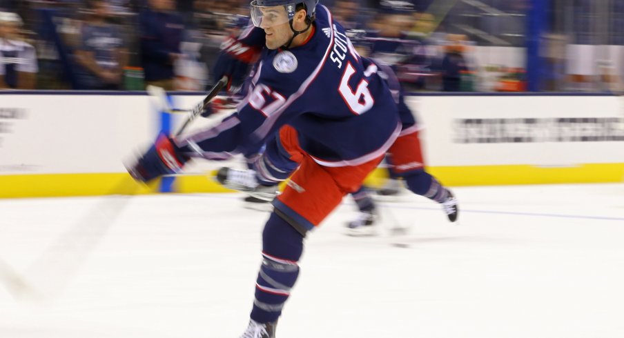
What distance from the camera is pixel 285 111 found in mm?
4613

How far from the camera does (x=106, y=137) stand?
13039 mm

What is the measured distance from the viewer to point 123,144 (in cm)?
1316

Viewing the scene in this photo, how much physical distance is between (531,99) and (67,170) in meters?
4.76

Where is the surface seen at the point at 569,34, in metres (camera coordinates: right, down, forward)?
(2.55, -1.33, 16.12)

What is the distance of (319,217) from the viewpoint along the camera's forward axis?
5.13 metres

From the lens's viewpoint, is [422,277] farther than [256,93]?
Yes

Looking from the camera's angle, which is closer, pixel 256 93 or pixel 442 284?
pixel 256 93

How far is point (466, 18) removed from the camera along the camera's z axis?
15.7 meters

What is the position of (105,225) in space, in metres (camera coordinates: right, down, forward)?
(-1.29, 0.35, 10.12)

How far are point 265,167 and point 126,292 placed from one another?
2904 millimetres

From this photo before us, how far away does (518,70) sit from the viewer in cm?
1617

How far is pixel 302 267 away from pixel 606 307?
194 centimetres

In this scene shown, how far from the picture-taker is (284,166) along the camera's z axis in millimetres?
9430

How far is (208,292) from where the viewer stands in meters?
6.82

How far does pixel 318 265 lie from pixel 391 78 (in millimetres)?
996

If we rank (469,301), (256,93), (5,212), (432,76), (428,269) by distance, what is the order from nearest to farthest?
(256,93) → (469,301) → (428,269) → (5,212) → (432,76)

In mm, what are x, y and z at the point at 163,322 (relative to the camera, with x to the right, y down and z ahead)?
(-537, 557, 5895)

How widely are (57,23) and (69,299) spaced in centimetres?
629

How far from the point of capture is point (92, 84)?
13023mm

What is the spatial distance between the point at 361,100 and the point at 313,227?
1.48ft

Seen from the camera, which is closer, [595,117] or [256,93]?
[256,93]

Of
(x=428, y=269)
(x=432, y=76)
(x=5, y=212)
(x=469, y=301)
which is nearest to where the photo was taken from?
(x=469, y=301)
